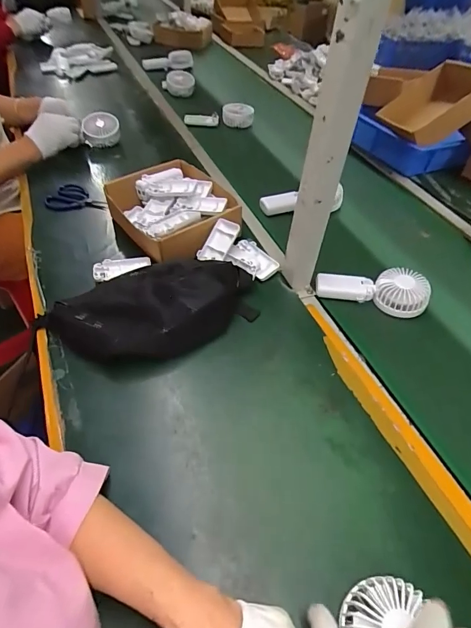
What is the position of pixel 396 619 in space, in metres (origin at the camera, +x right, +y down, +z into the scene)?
(0.138, 0.262, 0.341)

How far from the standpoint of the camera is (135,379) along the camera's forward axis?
0.543 m

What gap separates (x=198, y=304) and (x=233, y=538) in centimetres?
29.9

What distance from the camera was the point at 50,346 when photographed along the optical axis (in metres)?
0.578

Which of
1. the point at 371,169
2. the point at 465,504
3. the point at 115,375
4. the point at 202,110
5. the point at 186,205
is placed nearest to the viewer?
the point at 465,504

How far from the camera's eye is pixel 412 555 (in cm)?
41.9

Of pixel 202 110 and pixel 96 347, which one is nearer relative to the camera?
pixel 96 347

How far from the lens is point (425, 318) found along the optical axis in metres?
0.644

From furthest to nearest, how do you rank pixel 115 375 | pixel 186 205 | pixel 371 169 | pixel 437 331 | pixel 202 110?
pixel 202 110 → pixel 371 169 → pixel 186 205 → pixel 437 331 → pixel 115 375

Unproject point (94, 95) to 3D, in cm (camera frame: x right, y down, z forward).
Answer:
(-43.5, -67.6, 123.1)

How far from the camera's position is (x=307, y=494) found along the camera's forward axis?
1.506 feet

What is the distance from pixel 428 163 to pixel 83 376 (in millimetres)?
933

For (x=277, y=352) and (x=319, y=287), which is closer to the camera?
(x=277, y=352)

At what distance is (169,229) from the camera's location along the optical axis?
0.655m

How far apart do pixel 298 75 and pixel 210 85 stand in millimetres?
374

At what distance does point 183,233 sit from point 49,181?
15.16 inches

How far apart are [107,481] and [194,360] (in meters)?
0.187

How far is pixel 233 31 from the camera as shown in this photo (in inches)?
64.35

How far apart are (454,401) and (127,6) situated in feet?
6.852

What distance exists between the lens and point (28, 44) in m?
1.480

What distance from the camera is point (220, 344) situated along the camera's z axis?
58.3cm

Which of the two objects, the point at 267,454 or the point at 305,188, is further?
the point at 305,188

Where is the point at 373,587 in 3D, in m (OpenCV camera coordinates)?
(0.128, 0.254, 0.369)
